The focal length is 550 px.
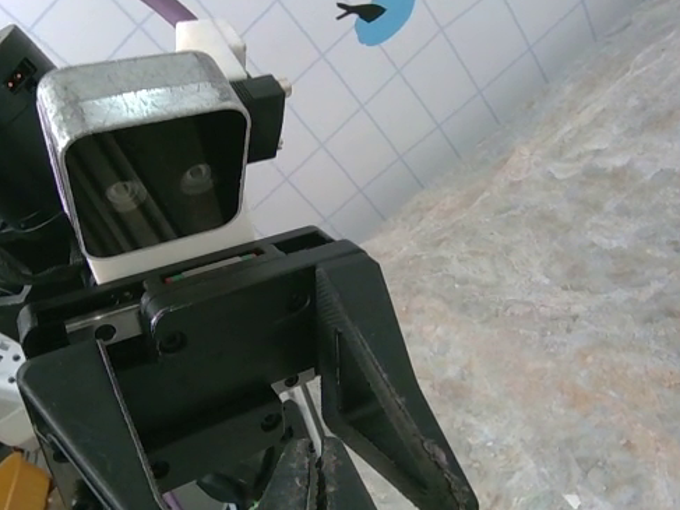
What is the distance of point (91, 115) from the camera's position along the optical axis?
0.365ft

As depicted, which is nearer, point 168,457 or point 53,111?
point 53,111

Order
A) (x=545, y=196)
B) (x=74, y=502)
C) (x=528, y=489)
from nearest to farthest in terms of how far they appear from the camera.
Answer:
(x=74, y=502) < (x=528, y=489) < (x=545, y=196)

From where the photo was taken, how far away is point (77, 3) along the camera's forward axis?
1.824 ft

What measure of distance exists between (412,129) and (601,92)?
0.228 meters

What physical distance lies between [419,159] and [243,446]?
64.6 cm

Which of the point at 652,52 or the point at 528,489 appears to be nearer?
the point at 528,489

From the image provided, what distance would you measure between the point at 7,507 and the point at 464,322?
0.690 metres

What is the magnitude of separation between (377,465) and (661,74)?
61.3 centimetres

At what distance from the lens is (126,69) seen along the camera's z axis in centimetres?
12.1

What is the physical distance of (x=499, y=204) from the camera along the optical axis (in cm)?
63.3

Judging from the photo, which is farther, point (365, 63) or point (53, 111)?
point (365, 63)

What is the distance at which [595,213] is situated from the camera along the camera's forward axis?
0.546 m

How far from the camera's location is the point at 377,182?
0.774 meters

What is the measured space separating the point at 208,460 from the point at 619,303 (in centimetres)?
40.7

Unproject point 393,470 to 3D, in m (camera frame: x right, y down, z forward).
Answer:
(0.015, 0.061, 0.155)

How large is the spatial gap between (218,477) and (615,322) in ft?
1.152

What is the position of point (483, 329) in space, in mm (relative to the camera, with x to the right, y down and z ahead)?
(138, 72, 537)

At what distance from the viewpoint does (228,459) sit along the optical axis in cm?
17.9

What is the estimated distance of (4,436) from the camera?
0.781m

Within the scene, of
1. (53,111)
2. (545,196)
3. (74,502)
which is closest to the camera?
(53,111)

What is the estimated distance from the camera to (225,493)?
446 millimetres

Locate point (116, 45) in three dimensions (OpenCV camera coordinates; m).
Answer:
(-0.245, -0.230, 0.586)
